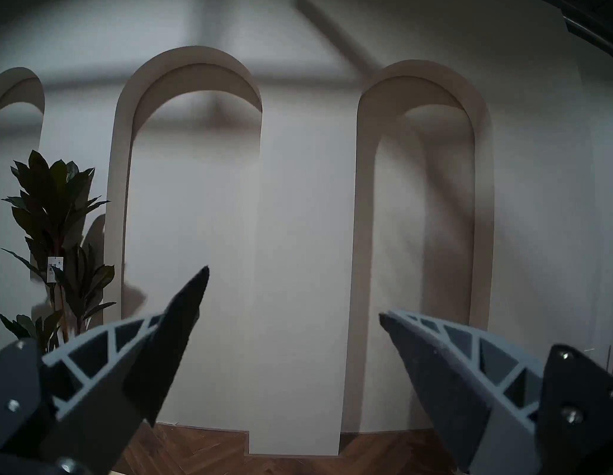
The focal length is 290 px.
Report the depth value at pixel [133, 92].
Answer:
approx. 146.3 centimetres
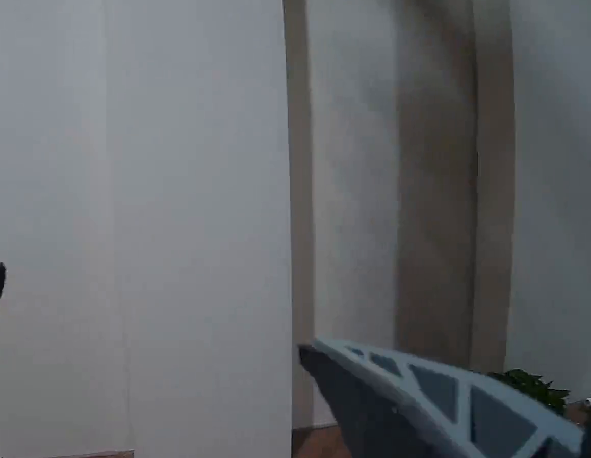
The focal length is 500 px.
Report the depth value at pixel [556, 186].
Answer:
approx. 183.1 centimetres
